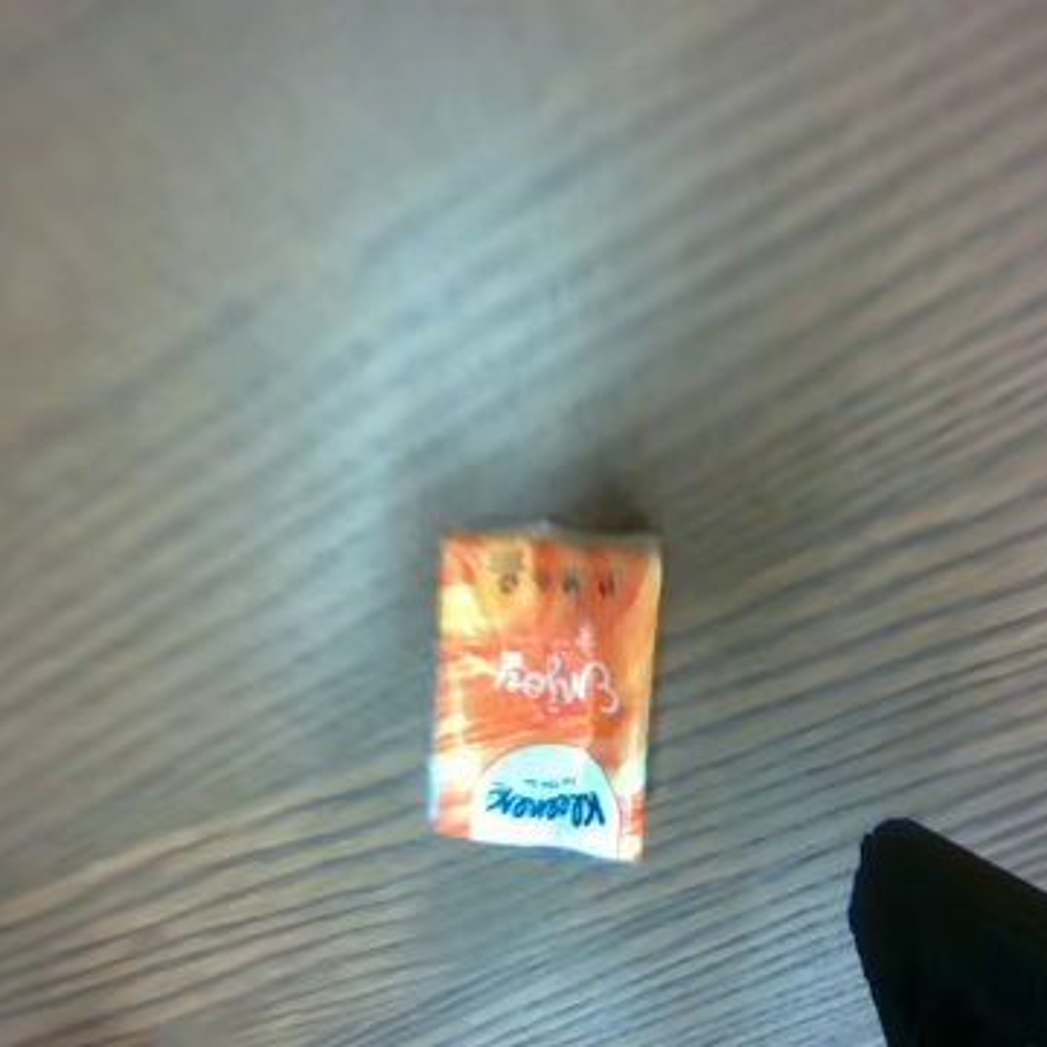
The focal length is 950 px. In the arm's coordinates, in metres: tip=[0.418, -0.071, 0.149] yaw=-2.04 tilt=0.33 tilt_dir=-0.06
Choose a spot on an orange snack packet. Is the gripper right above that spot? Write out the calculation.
Orange snack packet: pixel (548, 600)
Where the gripper would land: (484, 605)
Error right in the picture ≈ 0.015 m
Error up in the picture ≈ 0.002 m
Picture right, in the arm's axes = (cos(yaw), sin(yaw)) = (cos(-2.04), sin(-2.04)) = (-0.452, -0.892)
Picture up, in the arm's axes = (-sin(yaw), cos(yaw)) = (0.892, -0.452)
Move = error right * picture right + error up * picture up = 0.015 * (-0.452, -0.892) + 0.002 * (0.892, -0.452) = (-0.005, -0.014) m
New position = tip + move = (0.418, -0.071) + (-0.005, -0.014) = (0.413, -0.085) m
Length of the move = sqrt((-0.005)^2 + (-0.014)^2) = 0.015 m
Lined up (within 0.02 m)? 0.015 < 0.02, so yes
